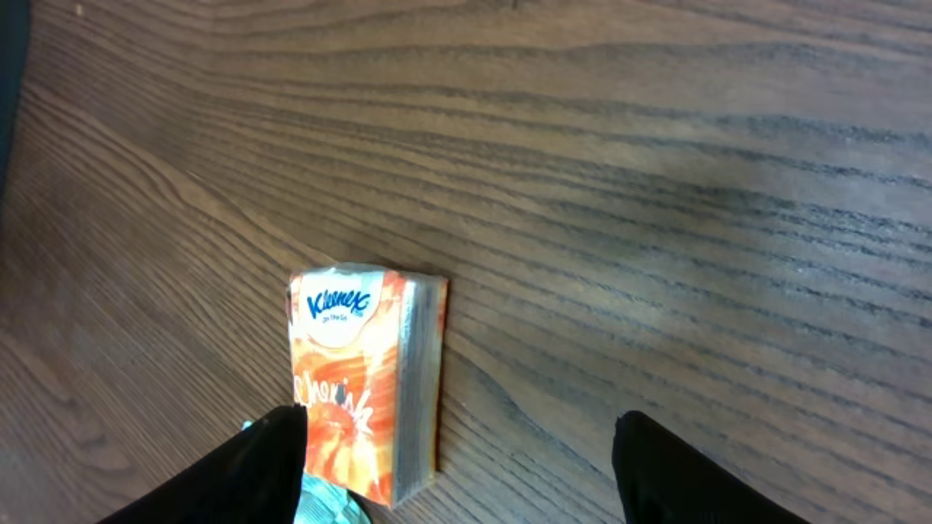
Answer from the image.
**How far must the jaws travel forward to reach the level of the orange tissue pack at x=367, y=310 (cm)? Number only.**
5.9

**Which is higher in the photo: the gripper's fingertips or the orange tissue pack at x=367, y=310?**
The orange tissue pack at x=367, y=310.

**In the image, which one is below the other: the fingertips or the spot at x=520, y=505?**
The spot at x=520, y=505.

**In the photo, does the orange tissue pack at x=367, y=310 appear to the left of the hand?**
Yes.

